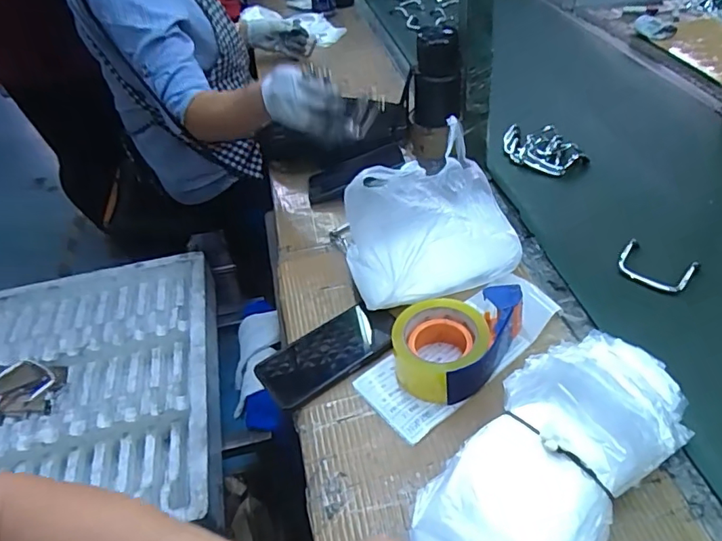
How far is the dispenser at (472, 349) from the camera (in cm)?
59.4
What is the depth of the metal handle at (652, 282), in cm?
69.4
